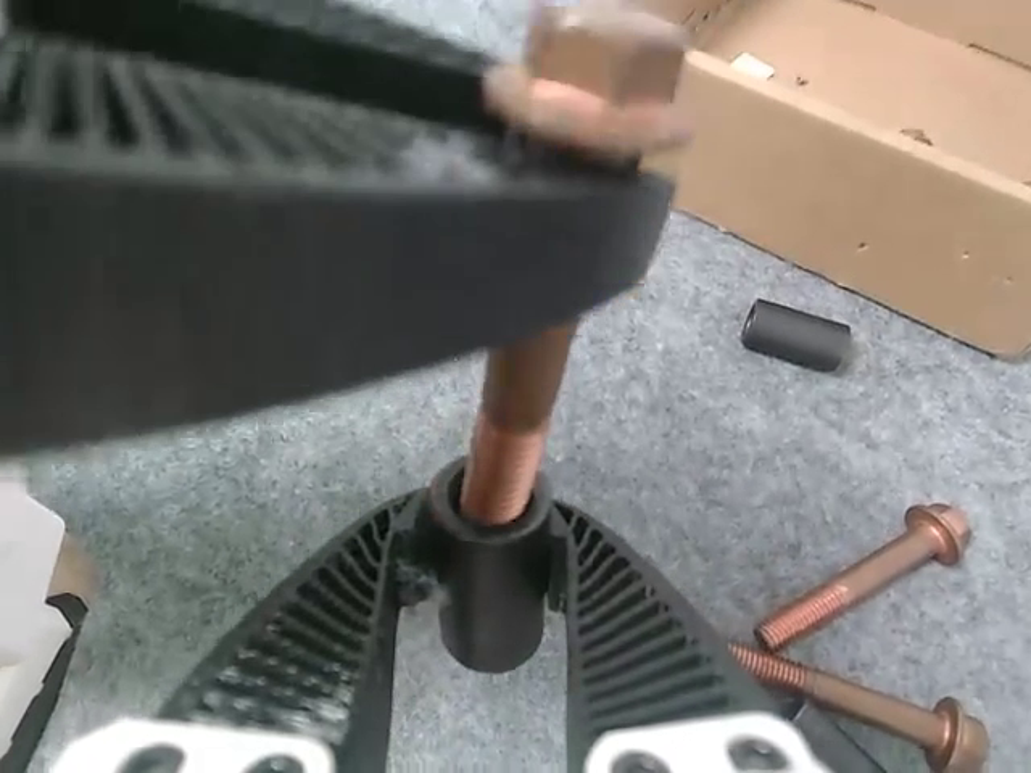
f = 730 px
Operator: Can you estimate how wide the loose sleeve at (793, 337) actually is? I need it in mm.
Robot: 18 mm.
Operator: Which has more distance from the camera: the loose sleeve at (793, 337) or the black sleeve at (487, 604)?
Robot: The loose sleeve.
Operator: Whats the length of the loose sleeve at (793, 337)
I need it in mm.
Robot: 37 mm.
